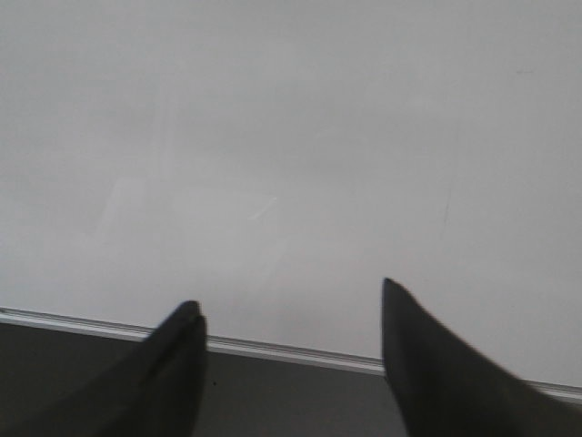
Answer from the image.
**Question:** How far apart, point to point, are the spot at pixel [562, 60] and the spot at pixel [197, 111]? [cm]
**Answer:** 21.2 centimeters

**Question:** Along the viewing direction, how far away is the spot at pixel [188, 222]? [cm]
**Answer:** 32.9 centimeters

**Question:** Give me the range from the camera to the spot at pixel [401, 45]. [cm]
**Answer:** 25.3 centimeters

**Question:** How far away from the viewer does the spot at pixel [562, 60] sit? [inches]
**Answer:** 9.8 inches

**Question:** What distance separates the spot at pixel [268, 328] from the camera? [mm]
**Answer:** 373 millimeters

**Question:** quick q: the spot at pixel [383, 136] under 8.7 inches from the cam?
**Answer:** no

